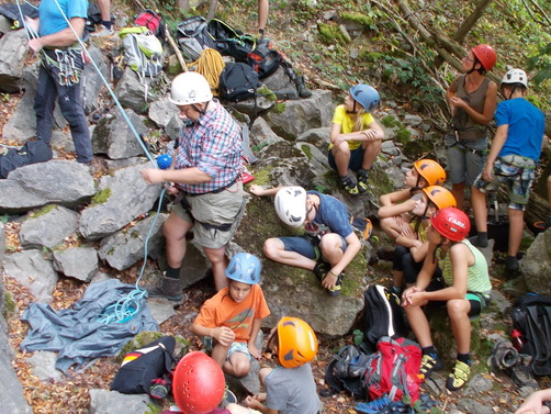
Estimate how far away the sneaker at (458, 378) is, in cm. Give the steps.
Edge pixels: (466, 363), (451, 391)
Physical span parallel to the image plane: about 28.6 cm
Span in the image = sqrt((466 - 451)^2 + (391 - 363)^2) = 32 px
Focal length: about 550 px
Depth = focal length * physical span / span in the image = 550 * 28.6 / 32 = 491.6 cm
